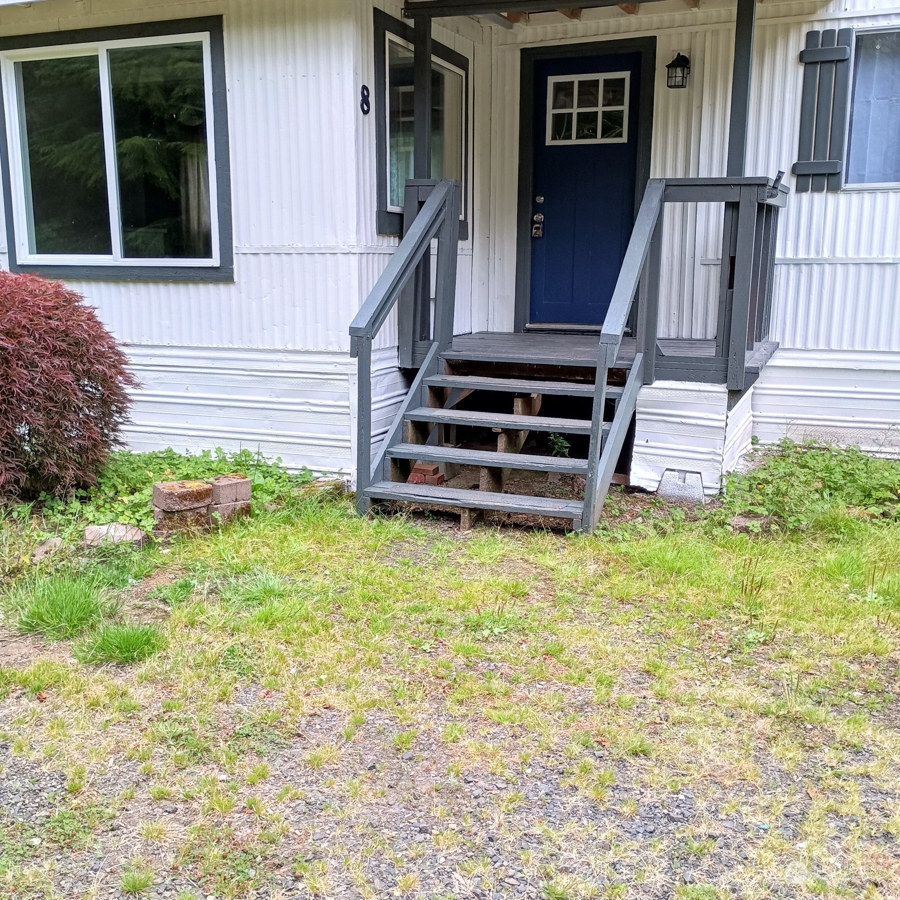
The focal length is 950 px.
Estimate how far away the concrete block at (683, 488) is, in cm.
588.3
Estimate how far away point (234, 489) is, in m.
5.234
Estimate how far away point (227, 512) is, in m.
5.211
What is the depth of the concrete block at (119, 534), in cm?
485.9
